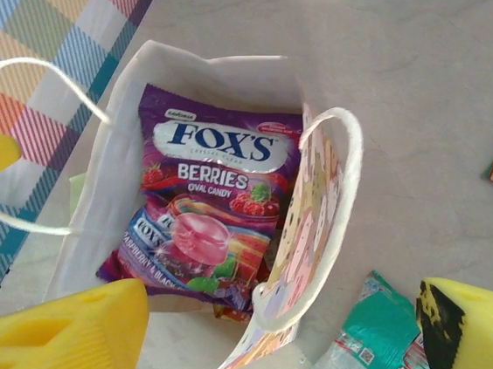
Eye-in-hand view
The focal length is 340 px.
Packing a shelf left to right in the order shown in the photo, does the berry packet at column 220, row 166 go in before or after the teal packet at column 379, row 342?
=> before
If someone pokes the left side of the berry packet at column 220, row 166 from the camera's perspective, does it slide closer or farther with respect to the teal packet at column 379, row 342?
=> closer
